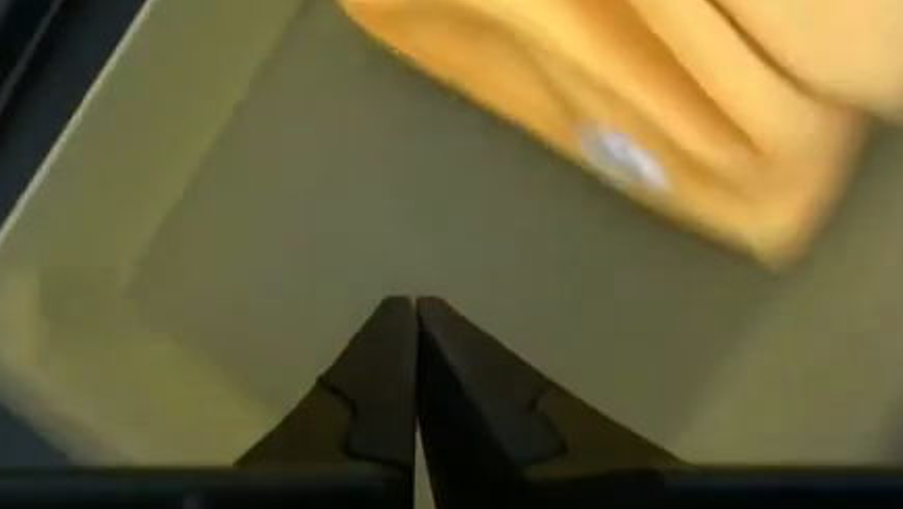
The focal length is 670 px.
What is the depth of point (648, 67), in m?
0.165
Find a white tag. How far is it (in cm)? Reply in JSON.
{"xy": [613, 152], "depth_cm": 18.3}
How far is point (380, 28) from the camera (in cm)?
19.9
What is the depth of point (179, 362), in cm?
21.3
